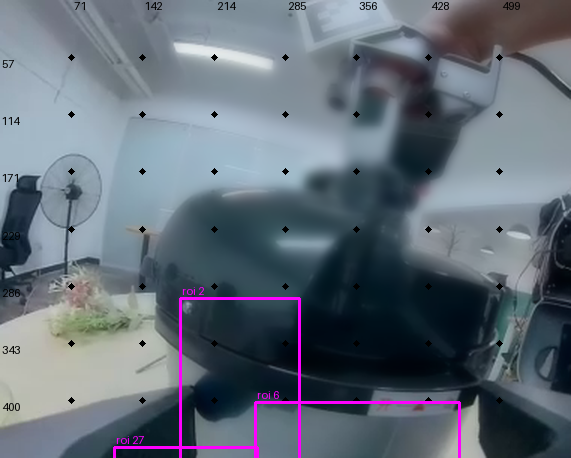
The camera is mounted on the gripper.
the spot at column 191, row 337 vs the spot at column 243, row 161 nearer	The spot at column 191, row 337
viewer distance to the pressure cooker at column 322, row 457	2 inches
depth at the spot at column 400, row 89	6 inches
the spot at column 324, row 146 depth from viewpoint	164 inches
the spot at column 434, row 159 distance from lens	8 inches
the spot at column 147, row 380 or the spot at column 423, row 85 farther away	The spot at column 147, row 380
